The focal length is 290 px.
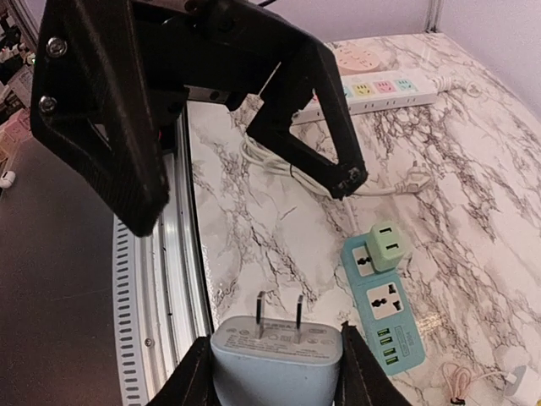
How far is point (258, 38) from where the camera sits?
12.0cm

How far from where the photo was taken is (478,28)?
0.508m

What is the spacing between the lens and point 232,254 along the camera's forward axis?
14.19 inches

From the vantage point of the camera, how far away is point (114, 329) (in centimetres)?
32.1

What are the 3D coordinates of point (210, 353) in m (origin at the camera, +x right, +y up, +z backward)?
(-0.017, -0.049, -0.085)

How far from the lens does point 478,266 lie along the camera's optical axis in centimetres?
29.8

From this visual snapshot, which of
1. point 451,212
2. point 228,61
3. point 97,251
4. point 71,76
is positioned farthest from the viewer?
point 97,251

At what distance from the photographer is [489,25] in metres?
0.468

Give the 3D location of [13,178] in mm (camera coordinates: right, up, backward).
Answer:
(-602, 53, -519)

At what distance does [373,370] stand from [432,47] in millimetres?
763

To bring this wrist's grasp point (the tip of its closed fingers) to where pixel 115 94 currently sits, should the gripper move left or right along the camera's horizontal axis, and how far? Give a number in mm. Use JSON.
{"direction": "left", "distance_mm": 33}

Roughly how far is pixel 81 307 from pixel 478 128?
0.707 meters

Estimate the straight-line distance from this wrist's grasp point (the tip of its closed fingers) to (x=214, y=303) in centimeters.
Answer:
25.2

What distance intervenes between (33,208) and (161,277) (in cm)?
35.6

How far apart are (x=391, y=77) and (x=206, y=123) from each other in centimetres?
34.7

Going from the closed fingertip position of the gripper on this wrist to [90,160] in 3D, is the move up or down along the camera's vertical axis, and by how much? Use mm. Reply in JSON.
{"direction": "up", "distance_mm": 63}

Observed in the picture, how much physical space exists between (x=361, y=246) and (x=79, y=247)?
0.411 metres

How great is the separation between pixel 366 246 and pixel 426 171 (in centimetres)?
14.2

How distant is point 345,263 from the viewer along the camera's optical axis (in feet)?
1.045

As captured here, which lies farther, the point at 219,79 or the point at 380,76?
the point at 380,76

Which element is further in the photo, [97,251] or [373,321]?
[97,251]

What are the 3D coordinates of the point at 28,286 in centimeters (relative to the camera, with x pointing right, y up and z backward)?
(-39.8, -14.4, -36.7)

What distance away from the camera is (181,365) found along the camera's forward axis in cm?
7.4

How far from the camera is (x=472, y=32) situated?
53.3 centimetres

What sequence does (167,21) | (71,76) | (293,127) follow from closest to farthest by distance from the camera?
(71,76)
(167,21)
(293,127)

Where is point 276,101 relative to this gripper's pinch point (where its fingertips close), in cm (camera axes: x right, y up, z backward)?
(0.6, 10.7, -6.0)

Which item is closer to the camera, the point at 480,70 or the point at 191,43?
the point at 191,43
